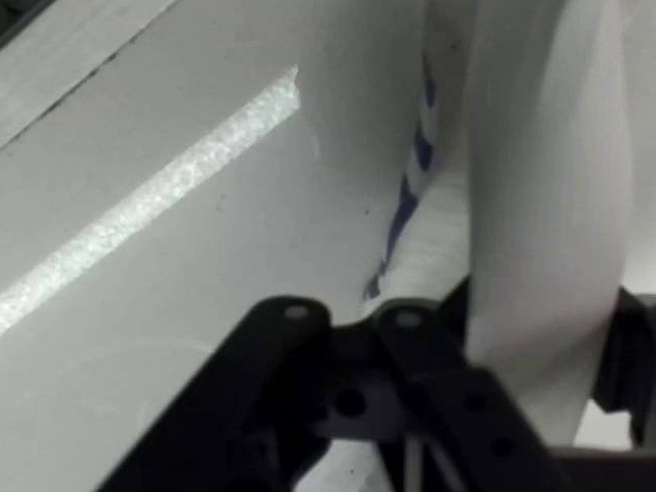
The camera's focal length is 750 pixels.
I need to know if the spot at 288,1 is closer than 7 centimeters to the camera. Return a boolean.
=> false
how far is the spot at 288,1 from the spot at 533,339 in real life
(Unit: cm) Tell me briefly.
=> About 9.3 centimeters apart.
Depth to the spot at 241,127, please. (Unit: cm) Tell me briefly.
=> Roughly 18.6 centimeters.
